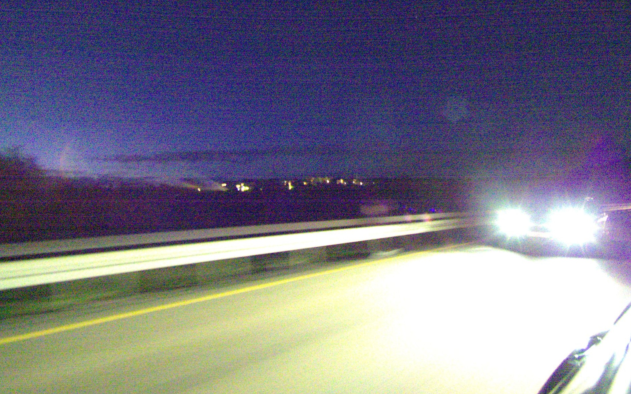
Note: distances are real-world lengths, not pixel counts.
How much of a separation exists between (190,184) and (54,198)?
60277 millimetres

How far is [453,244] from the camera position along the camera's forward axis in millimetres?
9929

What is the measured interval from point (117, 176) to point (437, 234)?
33.4m

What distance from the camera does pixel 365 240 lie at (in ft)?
28.8

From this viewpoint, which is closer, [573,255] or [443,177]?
[573,255]

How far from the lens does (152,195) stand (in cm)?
6271

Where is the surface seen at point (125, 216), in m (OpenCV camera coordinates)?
(-6.39, 0.64, 11.11)

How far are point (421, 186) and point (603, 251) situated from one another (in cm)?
3703

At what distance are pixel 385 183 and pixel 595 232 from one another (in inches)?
1377

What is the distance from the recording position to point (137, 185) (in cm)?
5928

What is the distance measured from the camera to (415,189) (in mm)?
43932

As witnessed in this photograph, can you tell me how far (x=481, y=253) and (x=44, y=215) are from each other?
12.3 m

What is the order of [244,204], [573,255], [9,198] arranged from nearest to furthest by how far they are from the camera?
[573,255] → [9,198] → [244,204]

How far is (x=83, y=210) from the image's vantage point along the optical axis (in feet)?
34.8

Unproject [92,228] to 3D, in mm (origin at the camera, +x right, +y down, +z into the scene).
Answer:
(-6913, 945, 10200)

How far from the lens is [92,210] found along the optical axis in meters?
10.7

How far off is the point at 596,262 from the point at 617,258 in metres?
1.02

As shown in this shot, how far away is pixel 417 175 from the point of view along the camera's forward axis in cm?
4787

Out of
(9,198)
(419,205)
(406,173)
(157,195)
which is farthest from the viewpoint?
(157,195)

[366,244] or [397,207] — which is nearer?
[366,244]

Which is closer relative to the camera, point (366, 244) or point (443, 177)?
point (366, 244)

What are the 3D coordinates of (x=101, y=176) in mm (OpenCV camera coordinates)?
(-21738, -2051, 33336)

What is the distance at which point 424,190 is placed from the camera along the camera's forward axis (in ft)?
143
